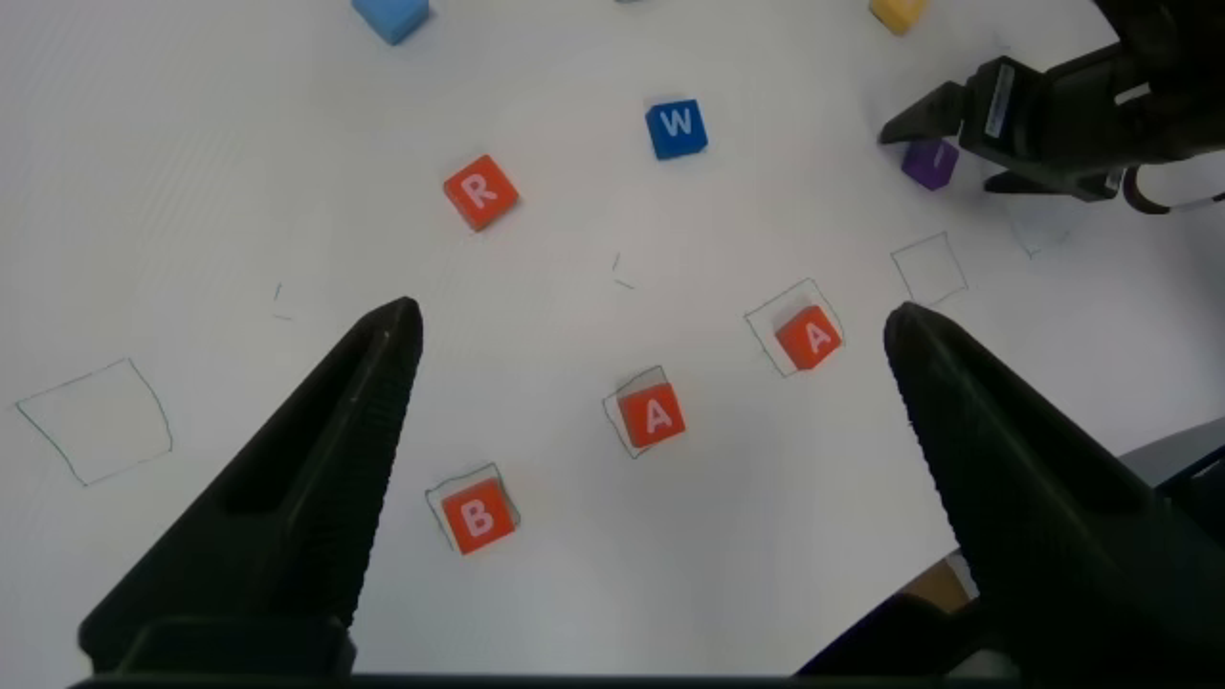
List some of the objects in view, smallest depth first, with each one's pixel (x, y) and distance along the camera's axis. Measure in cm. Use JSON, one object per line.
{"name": "red letter block", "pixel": [477, 515], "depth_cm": 32.0}
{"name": "red letter block", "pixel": [481, 192], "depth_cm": 33.6}
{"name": "red letter block", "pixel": [651, 416], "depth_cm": 35.1}
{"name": "blue letter block", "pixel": [676, 129], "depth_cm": 37.1}
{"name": "red letter block", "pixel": [808, 337], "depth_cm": 38.3}

